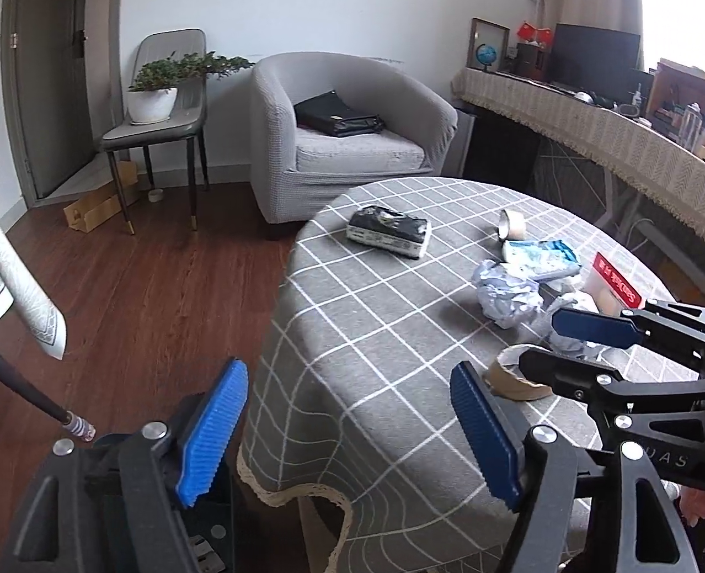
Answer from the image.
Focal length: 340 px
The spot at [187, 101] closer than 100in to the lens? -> yes
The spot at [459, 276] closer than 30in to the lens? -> yes
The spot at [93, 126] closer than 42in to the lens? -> no
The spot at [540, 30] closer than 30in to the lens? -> no
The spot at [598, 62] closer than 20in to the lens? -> no
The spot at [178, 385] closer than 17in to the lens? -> no
